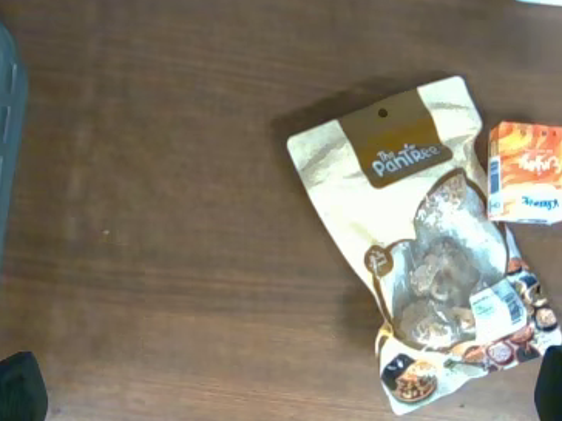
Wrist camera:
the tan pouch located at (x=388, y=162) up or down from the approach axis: Down
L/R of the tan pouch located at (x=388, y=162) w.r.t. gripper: Right
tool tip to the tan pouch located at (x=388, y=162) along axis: 27.3 centimetres
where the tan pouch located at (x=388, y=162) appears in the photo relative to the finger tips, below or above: Above
